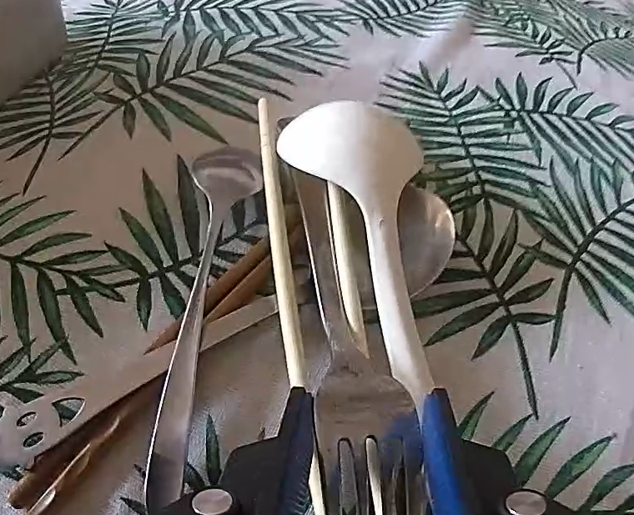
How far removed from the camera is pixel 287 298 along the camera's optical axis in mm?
153

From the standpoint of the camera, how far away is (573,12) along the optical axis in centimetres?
34.7

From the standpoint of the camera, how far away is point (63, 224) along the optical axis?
17.6cm

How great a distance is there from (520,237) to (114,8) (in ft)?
0.90

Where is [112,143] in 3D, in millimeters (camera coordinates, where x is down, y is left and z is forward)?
(-48, 88, 203)

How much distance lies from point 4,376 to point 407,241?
5.41 inches

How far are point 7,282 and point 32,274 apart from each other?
1.0cm

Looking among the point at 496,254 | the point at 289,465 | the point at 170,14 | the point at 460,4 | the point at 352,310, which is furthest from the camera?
the point at 460,4

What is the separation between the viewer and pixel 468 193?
0.653ft

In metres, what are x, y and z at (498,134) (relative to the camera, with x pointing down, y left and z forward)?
(-0.058, -0.083, 0.223)

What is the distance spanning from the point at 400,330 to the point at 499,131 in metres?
0.13

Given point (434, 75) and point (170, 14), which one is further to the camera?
point (170, 14)

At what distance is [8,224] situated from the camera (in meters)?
0.17

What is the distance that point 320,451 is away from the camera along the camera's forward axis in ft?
0.40

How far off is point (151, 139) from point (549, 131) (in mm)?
188

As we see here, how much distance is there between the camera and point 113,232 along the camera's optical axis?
6.88 inches

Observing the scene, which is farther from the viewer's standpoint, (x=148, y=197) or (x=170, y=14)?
(x=170, y=14)

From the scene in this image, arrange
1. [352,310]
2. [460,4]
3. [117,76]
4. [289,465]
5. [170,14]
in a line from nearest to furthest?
[289,465] < [352,310] < [117,76] < [170,14] < [460,4]

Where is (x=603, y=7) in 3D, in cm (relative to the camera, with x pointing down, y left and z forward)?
(-23.1, -25.2, 37.3)

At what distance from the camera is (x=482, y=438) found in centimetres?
13.7

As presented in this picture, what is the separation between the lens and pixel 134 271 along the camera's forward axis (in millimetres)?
165

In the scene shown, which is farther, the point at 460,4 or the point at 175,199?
the point at 460,4
